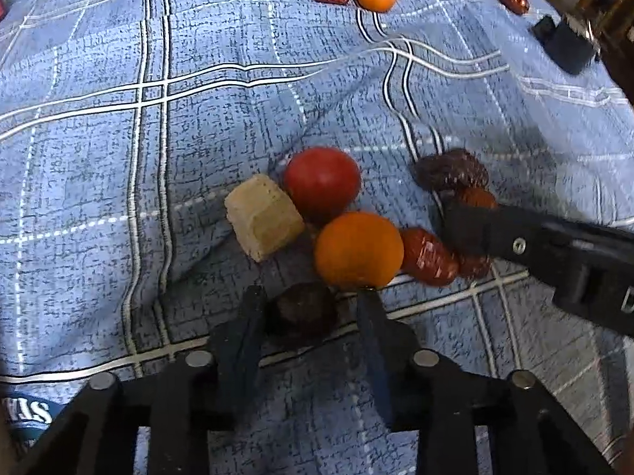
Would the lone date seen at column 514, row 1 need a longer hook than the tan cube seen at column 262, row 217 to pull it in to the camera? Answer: yes
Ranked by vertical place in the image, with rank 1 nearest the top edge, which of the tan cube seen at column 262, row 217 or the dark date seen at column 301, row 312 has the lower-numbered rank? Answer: the tan cube
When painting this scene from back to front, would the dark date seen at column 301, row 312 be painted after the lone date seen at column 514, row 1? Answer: yes
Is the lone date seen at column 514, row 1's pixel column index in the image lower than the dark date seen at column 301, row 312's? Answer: no
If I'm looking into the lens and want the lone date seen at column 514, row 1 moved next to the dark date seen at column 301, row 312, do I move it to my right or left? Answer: right
